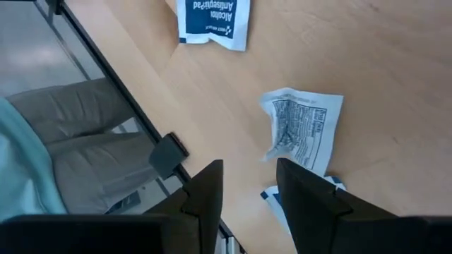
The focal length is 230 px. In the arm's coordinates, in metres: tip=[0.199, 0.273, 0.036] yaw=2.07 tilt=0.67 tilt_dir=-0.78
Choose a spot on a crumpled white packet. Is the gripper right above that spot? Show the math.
Crumpled white packet: at (304, 134)
Where the gripper would land: (272, 143)
Gap right in the image ≈ 0.015 m
Gap up in the image ≈ 0.011 m
Image right, in the arm's axes = (cos(yaw), sin(yaw)) = (cos(2.07), sin(2.07)) = (-0.479, 0.878)
Image up, in the arm's axes = (-sin(yaw), cos(yaw)) = (-0.878, -0.479)
Move = gap right × image right + gap up × image up = 0.015 × (-0.479, 0.878) + 0.011 × (-0.878, -0.479) = (-0.017, 0.008) m
Goal = tip + move = (0.199, 0.273) + (-0.017, 0.008) = (0.182, 0.281) m
Distance to move = √((-0.017)² + 0.008²) = 0.019 m
Lined up (within 0.02 m)? 0.019 < 0.02, so yes
